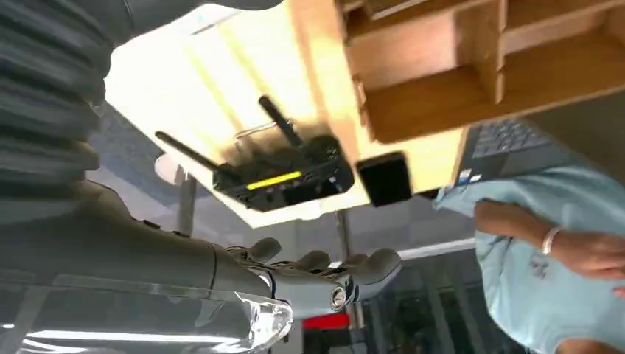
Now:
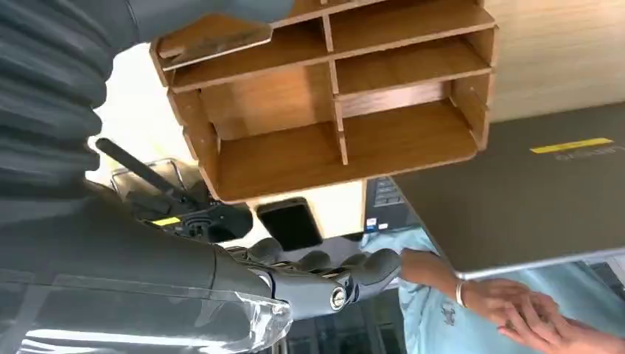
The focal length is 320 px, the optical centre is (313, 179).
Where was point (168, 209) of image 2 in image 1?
[290, 165]
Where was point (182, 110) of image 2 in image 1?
[356, 59]
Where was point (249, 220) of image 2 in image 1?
[352, 176]
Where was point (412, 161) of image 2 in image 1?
[569, 94]
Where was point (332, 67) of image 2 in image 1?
[502, 4]
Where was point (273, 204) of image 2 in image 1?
[374, 159]
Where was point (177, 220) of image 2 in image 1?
[298, 174]
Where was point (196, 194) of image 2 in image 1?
[313, 150]
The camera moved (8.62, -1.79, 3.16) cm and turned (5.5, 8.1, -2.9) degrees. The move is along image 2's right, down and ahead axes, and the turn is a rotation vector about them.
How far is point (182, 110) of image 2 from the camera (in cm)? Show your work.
Match in image 1: (356, 59)
Lens distortion: small
Without the rotation = (356, 59) rotated by (-5.5, -8.1, 2.9) degrees = (315, 95)
Shift in x = 315 − 182 = 133 px
Pixels from centre = 315 − 313 = 2 px
Depth = (focal length × move right − pixels from centre × move ahead) / shift = (320 × 8.62 − 2 × 3.16) / 133 = (2758.4 − 6.32) / 133 = 2752.08 / 133 = 20.7 cm
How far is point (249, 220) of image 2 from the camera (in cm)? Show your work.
Match in image 1: (352, 176)
Lens distortion: small
Without the rotation = (352, 176) rotated by (-5.5, -8.1, 2.9) degrees = (306, 208)
Shift in x = 306 − 249 = 57 px
Pixels from centre = 306 − 313 = -7 px
Depth = (focal length × move right − pixels from centre × move ahead) / shift = (320 × 8.62 − (-7) × 3.16) / 57 = (2758.4 − (-22.12)) / 57 = 2780.52 / 57 = 48.8 cm
